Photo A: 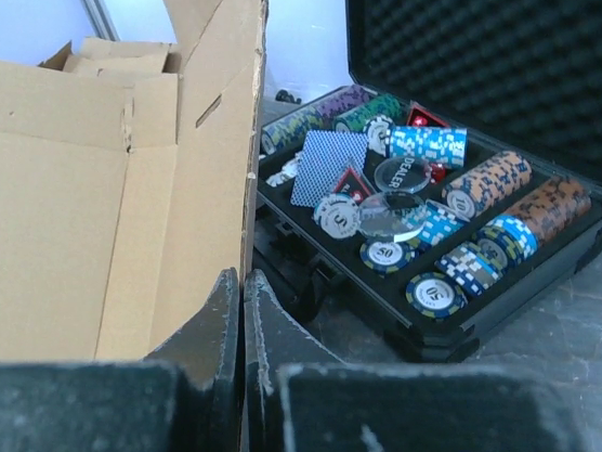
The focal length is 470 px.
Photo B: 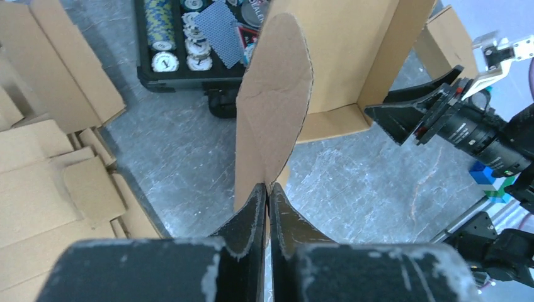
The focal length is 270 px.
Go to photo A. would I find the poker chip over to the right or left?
right
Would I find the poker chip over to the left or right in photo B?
left
